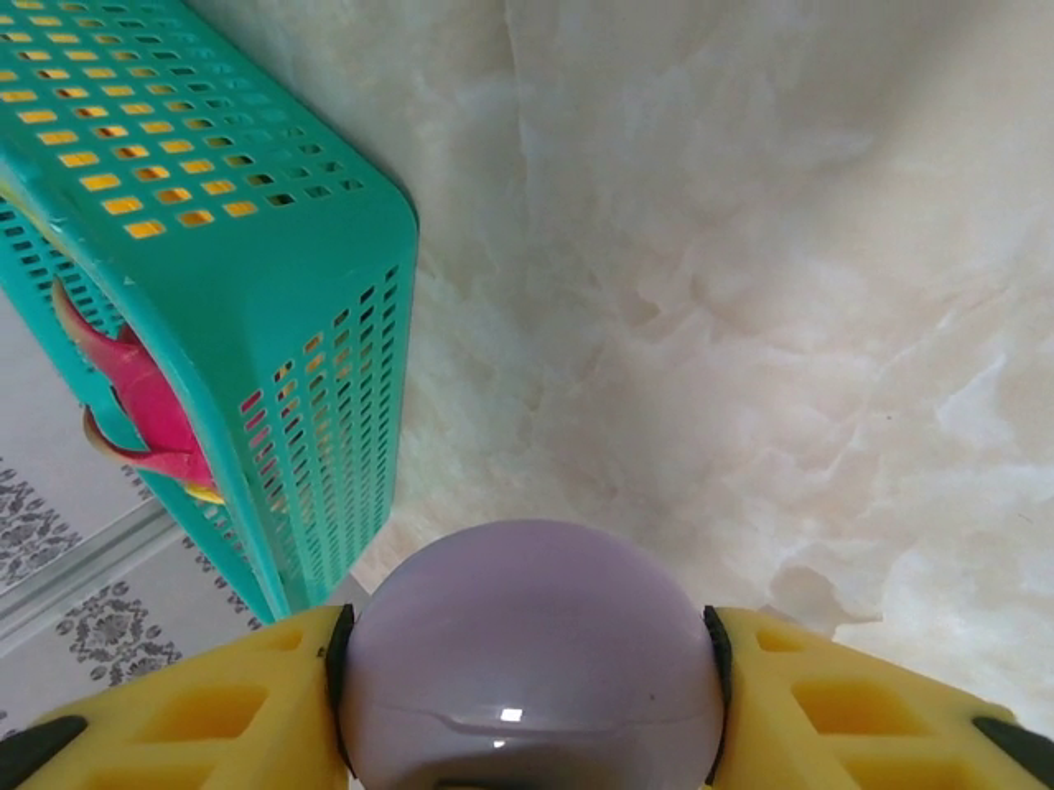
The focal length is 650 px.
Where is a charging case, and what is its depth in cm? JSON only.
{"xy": [531, 632], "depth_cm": 7.2}
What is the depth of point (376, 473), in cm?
35.3
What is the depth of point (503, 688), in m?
0.070
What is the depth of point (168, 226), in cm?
16.6
